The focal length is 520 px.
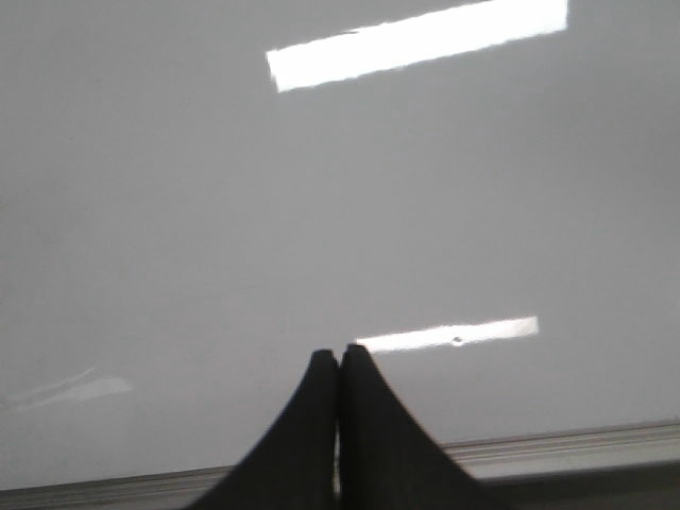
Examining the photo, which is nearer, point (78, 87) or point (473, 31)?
point (473, 31)

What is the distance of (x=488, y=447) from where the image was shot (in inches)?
9.73

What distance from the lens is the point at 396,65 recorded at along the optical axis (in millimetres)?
287

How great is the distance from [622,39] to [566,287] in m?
0.133

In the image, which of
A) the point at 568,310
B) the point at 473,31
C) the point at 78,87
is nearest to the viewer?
the point at 568,310

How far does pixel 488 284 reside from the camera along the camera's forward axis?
265mm

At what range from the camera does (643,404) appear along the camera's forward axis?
24.8cm

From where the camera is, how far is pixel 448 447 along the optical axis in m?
0.251

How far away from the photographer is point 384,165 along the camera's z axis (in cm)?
28.0

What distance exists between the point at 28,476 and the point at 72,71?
0.230m

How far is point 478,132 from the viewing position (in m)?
0.276

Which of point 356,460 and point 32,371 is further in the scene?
point 32,371

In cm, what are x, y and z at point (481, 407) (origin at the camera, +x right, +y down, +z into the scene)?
(6.7, 8.0, 25.6)

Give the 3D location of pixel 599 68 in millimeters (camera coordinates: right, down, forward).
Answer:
(133, -91, 274)

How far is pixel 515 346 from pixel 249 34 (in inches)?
8.84

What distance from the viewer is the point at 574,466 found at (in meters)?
0.238

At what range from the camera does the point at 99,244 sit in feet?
0.973

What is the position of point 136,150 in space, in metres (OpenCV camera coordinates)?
(-0.119, -0.054, 0.301)

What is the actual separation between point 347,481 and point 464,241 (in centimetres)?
19.1

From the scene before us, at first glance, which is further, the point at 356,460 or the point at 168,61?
the point at 168,61

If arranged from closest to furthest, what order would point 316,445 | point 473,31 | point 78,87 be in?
point 316,445 → point 473,31 → point 78,87

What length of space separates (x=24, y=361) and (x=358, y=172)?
0.213m

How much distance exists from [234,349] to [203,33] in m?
0.181
